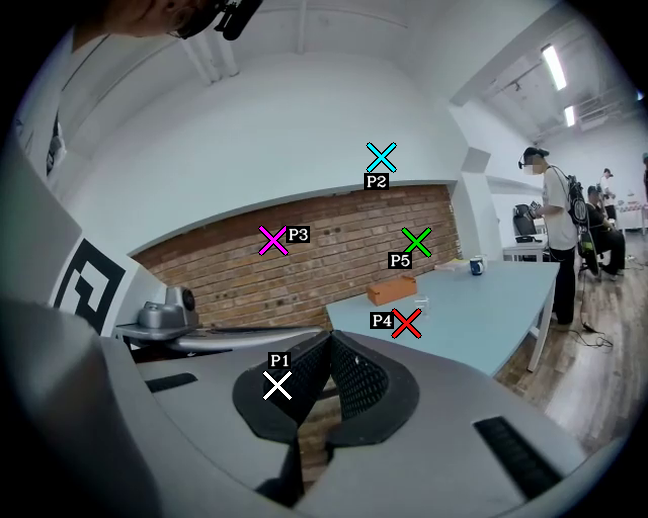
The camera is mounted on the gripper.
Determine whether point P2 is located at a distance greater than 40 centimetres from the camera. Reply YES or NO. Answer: YES
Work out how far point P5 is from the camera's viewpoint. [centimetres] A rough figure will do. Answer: 103 centimetres
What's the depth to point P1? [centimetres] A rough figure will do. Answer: 5 centimetres
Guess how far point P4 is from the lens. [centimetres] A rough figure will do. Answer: 51 centimetres
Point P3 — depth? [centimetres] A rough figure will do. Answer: 90 centimetres
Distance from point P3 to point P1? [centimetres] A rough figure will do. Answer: 92 centimetres
